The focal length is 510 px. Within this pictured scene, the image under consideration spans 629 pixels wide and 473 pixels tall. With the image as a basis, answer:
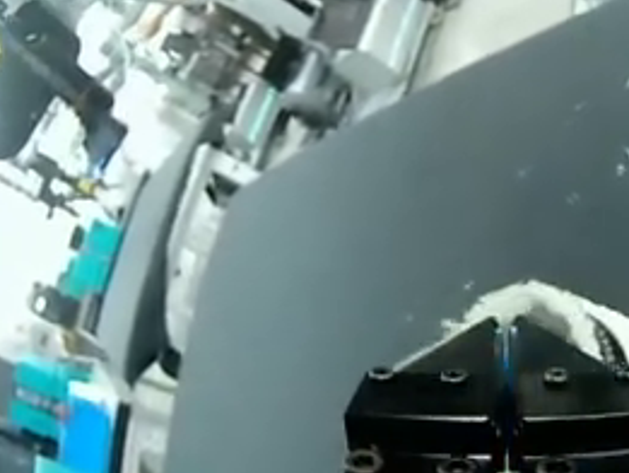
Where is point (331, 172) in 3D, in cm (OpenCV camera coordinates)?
(1.4, -5.2, 41.8)

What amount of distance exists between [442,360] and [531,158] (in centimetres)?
16.1

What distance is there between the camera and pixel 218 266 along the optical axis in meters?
0.60

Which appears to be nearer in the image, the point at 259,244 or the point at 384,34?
the point at 259,244

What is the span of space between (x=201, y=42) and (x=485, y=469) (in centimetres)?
413.3

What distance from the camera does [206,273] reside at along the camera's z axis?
2.117 ft

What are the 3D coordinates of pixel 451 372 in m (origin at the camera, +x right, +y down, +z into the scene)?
(0.023, 0.025, 0.088)

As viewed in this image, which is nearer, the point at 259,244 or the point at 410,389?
the point at 410,389

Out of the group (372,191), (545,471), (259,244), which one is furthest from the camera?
(259,244)

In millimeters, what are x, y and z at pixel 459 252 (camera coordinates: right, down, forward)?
(70, 8, 243)

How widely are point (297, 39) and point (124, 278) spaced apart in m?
1.41

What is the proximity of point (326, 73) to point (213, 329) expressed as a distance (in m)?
2.00

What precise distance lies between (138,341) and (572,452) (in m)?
1.22

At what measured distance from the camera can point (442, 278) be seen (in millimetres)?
247

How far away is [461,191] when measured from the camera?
258mm

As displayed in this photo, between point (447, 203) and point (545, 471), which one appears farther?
point (447, 203)

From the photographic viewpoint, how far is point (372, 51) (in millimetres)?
1828

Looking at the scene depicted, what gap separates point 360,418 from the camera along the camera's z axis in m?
0.08

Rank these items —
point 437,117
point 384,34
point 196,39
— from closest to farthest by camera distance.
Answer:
point 437,117 → point 384,34 → point 196,39

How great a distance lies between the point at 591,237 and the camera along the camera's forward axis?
0.573ft

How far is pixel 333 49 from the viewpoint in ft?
6.19

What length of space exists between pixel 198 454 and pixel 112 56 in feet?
6.19

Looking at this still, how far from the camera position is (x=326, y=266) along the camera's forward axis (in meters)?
0.36
